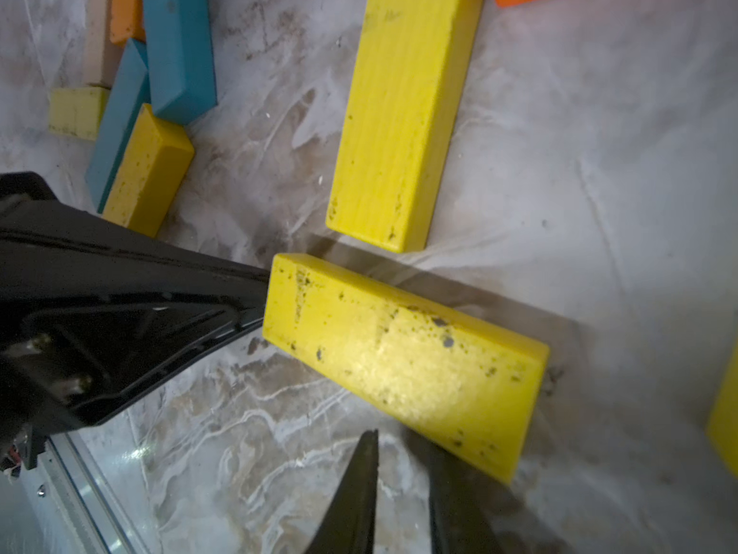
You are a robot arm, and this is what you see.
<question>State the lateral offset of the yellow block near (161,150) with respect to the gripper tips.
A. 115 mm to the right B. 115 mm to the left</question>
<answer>B</answer>
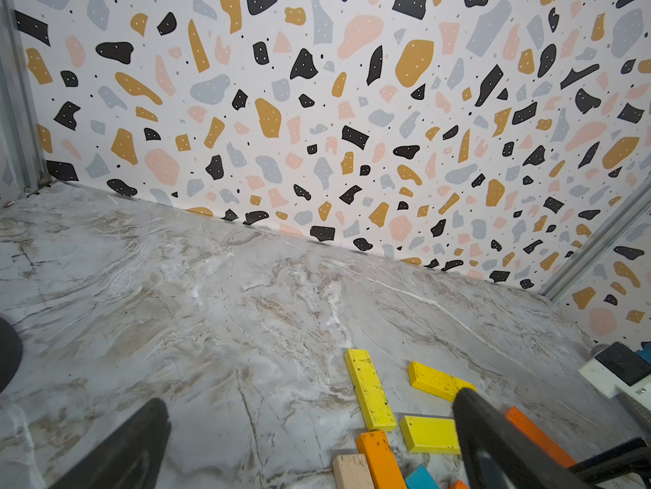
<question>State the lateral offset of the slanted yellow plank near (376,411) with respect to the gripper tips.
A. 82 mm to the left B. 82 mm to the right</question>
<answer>B</answer>
